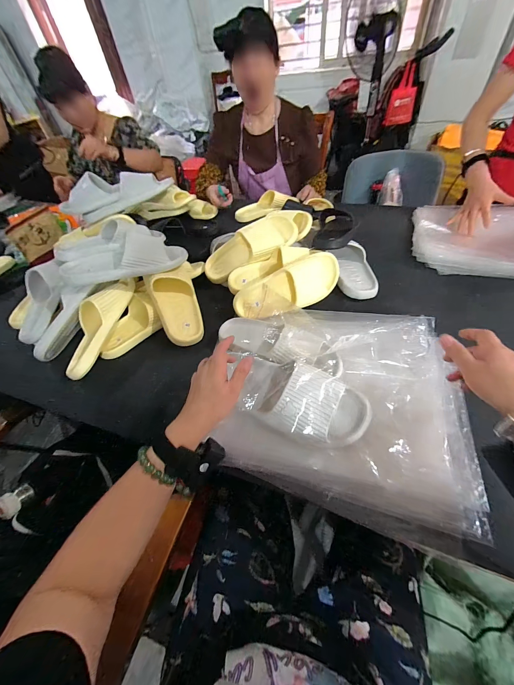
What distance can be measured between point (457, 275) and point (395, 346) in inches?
13.54

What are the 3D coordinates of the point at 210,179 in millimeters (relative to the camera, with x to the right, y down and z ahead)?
(-197, -699, 1119)

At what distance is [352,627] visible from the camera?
40.1 centimetres

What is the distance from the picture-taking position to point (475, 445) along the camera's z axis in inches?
15.48

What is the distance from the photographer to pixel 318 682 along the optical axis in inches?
10.78

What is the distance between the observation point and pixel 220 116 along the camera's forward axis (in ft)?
3.449

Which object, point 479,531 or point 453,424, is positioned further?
point 453,424

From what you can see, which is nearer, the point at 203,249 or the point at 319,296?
the point at 319,296

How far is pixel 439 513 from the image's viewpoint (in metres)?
0.345

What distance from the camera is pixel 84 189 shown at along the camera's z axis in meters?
0.694

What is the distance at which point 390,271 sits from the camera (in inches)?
28.14

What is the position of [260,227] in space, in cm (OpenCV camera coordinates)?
(1.0, -28.5, 64.7)

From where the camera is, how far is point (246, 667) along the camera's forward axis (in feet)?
0.945

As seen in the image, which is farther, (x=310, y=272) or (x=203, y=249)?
(x=203, y=249)

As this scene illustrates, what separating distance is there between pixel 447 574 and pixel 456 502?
702mm

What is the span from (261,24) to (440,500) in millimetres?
1314

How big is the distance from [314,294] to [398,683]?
61.8 centimetres

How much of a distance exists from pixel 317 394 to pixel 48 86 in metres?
1.575

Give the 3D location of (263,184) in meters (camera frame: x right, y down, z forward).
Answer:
(0.027, -0.667, 1.104)

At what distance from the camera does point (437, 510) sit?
34.6cm

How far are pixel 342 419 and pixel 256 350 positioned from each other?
0.669ft

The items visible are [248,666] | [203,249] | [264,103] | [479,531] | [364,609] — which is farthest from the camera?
[264,103]

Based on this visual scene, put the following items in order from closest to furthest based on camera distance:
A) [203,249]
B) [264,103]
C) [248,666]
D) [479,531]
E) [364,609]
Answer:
[248,666], [479,531], [364,609], [203,249], [264,103]
